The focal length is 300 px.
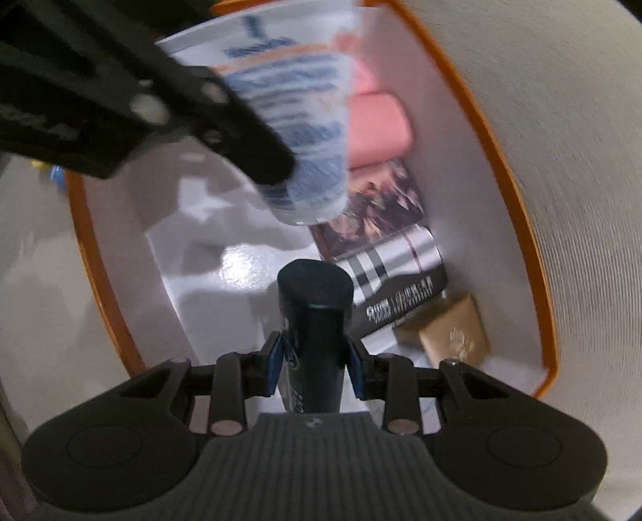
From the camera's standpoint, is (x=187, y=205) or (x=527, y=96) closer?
(x=527, y=96)

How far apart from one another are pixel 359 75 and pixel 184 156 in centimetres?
15.0

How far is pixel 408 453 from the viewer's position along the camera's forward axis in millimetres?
45

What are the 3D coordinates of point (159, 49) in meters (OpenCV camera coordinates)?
(-0.034, -0.048, 0.045)

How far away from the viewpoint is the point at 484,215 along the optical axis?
170mm

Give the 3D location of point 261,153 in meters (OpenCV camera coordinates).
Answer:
(-0.017, -0.035, 0.085)

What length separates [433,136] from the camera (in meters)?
0.179

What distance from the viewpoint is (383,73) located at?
0.614 feet

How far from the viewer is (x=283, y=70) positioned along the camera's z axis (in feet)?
0.217

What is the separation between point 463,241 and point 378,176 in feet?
0.259

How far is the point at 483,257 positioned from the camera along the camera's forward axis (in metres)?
0.184

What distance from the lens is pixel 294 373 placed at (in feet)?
0.393

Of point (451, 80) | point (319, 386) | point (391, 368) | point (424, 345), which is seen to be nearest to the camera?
point (391, 368)

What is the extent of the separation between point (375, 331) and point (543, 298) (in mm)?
122

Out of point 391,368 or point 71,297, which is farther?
point 71,297

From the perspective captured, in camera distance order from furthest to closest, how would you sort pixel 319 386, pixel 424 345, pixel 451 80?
pixel 424 345
pixel 451 80
pixel 319 386

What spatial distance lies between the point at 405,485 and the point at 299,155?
98 millimetres

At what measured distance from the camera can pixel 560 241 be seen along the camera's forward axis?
0.453 ft

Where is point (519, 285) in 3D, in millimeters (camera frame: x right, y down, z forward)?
(131, 12, 161)

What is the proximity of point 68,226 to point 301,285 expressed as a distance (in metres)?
0.250

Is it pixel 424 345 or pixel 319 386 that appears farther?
pixel 424 345

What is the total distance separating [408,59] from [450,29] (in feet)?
0.129

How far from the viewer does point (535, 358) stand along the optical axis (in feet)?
0.531
